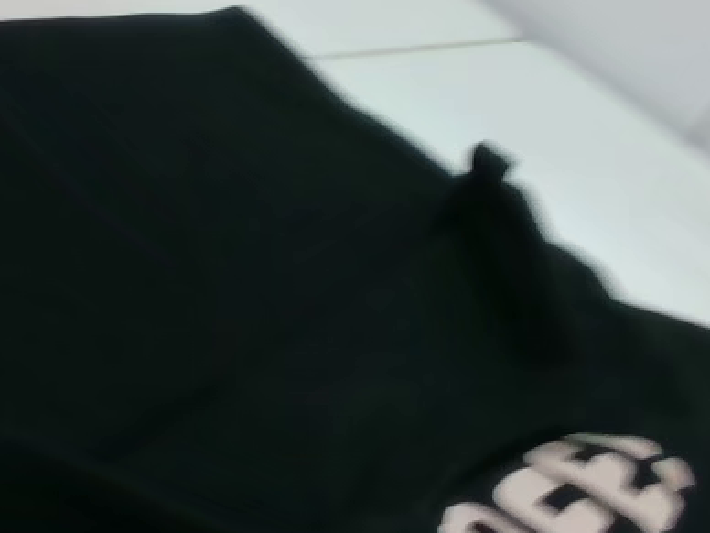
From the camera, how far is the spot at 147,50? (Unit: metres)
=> about 0.562 metres
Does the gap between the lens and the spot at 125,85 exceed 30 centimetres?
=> yes
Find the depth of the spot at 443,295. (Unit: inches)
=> about 19.6 inches
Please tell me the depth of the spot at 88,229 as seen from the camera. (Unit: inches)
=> about 16.6 inches
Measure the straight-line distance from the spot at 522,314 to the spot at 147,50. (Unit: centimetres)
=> about 23.0 centimetres
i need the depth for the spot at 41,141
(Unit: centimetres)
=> about 45.3 centimetres
